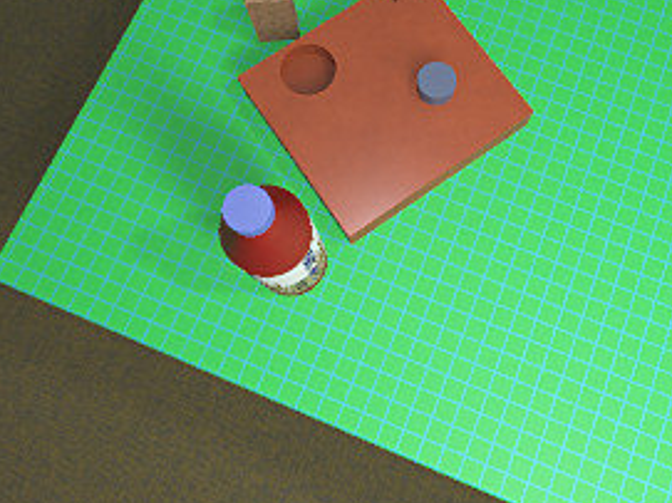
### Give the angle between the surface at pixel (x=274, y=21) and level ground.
Approx. 90 deg.

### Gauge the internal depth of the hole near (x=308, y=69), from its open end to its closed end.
Approx. 19 millimeters.

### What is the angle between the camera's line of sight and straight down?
Approx. 12 deg.

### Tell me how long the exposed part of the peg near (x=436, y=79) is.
Approx. 17 millimeters.

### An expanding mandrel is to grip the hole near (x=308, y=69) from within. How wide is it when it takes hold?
Approx. 50 millimeters.

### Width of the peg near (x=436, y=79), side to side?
Approx. 34 millimeters.

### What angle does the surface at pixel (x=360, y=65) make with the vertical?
Approx. 90 deg.

